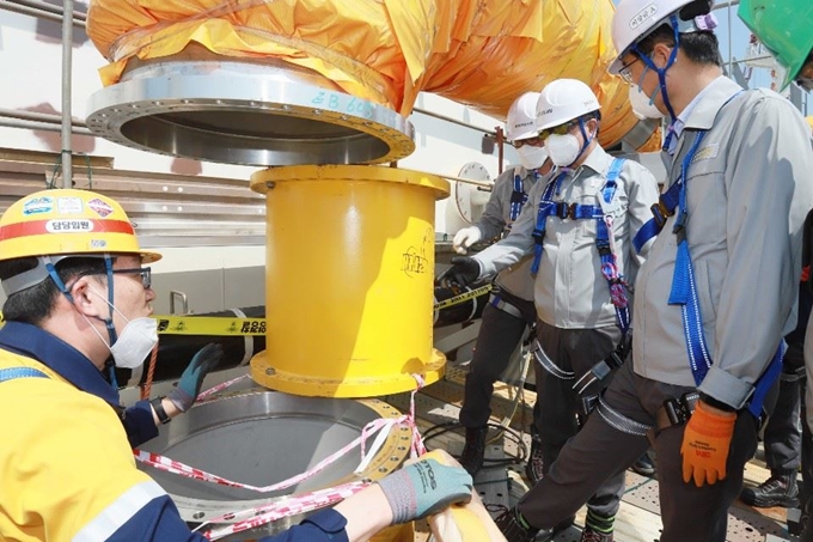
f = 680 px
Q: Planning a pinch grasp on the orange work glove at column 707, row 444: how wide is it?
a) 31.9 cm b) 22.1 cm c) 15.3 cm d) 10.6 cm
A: d
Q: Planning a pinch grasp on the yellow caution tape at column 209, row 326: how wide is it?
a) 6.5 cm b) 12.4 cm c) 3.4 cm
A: a
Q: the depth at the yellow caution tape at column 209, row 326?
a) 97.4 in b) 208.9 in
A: a
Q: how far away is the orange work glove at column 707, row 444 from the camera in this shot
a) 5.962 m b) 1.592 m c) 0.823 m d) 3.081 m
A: b
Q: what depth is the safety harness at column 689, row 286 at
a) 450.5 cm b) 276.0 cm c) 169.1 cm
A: c
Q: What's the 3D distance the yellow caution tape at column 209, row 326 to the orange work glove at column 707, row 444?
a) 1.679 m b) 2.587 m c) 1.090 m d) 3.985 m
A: a
